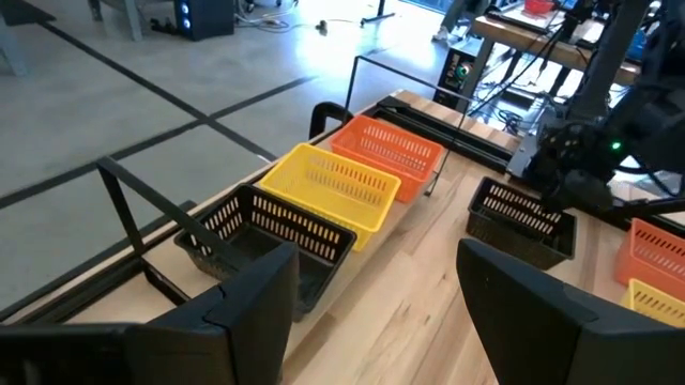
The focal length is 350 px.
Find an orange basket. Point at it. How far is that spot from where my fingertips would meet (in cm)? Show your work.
Where the fingertips would meet: at (378, 256), depth: about 11.0 cm
Orange basket: at (371, 142), depth: about 57.9 cm
Ahead = object depth - fingertip depth = 57.9 - 11.0 = 46.9 cm
Right of the fingertips: about 3.3 cm
Down from the fingertips: about -10.8 cm
Distance = sqrt(ahead^2 + right^2 + down^2) = sqrt(46.9^2 + 3.3^2 + (-10.8)^2) = 48.2 cm
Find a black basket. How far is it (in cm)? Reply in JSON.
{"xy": [519, 235], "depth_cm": 50.6}
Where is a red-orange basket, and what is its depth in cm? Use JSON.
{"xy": [659, 247], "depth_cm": 55.4}
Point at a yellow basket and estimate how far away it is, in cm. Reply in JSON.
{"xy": [334, 186], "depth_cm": 49.9}
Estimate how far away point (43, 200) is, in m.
1.554
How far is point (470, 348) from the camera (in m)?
0.411
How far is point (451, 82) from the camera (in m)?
2.729
